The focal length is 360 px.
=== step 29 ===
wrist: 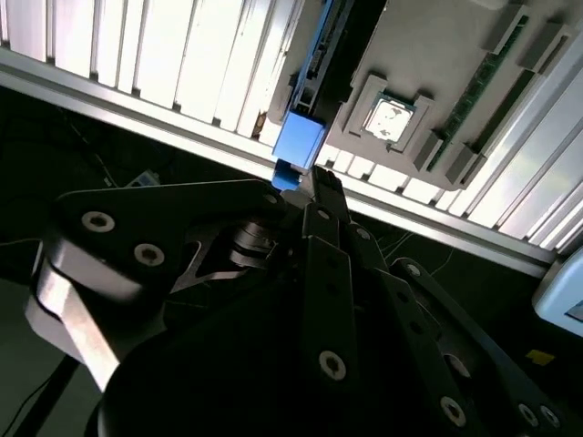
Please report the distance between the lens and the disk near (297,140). About 18.9 cm.
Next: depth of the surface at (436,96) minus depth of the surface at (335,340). About 24.5 cm.
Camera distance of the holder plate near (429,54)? About 29.9 cm.
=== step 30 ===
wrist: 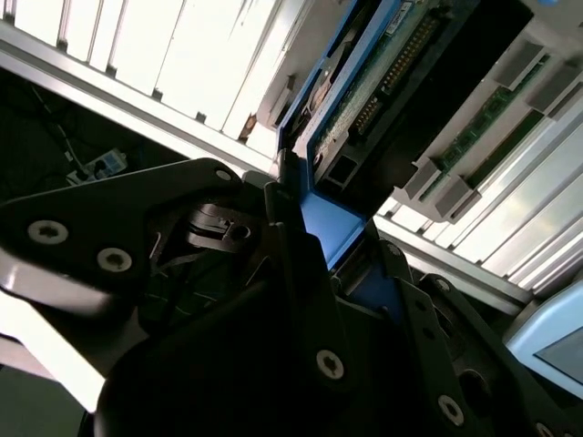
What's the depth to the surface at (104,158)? About 123.2 cm.
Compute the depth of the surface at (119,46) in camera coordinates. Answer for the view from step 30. About 28.5 cm.
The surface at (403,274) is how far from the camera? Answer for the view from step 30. About 11.5 cm.
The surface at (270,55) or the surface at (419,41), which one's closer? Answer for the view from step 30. The surface at (419,41).
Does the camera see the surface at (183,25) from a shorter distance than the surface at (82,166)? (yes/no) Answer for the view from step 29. Yes.
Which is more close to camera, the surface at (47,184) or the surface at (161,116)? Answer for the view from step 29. The surface at (161,116).
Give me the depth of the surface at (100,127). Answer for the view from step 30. About 118.6 cm.
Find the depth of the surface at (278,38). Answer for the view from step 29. About 30.9 cm.
